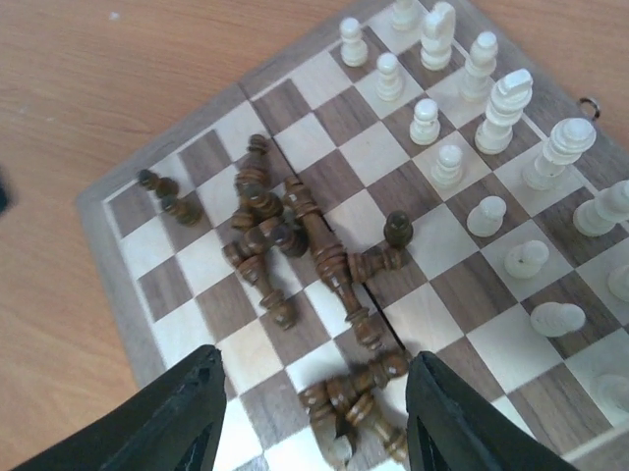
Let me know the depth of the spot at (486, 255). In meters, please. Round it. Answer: 0.19 meters
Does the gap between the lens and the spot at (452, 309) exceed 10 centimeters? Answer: Yes
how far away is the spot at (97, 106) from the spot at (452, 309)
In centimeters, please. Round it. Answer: 31 centimeters
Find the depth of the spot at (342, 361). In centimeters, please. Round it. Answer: 20 centimeters
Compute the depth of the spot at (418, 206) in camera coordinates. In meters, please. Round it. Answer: 0.21 meters
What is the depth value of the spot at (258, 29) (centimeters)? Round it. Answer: 29 centimeters
